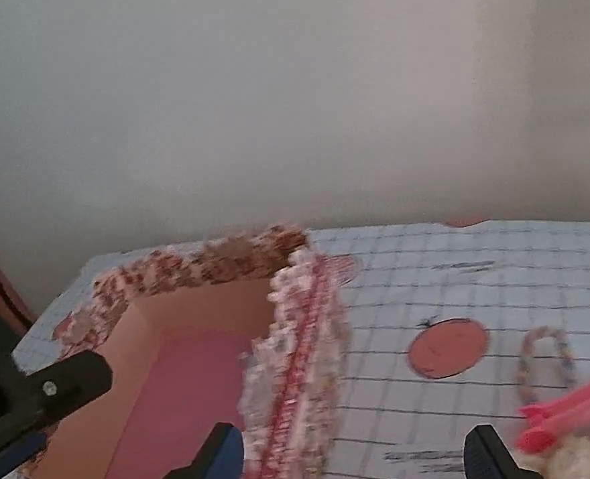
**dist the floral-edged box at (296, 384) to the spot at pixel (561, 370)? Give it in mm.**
Around 205 mm, point to point.

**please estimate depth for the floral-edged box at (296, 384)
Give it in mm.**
The camera is 241 mm from the floral-edged box at (296, 384).

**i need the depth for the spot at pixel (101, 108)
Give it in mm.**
About 660 mm from the camera.

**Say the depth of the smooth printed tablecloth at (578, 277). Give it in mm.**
330 mm from the camera.

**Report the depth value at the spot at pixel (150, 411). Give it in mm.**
Maybe 370 mm.

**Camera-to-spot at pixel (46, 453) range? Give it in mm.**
270 mm.

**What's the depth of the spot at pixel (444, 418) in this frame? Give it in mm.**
I'd estimate 265 mm.

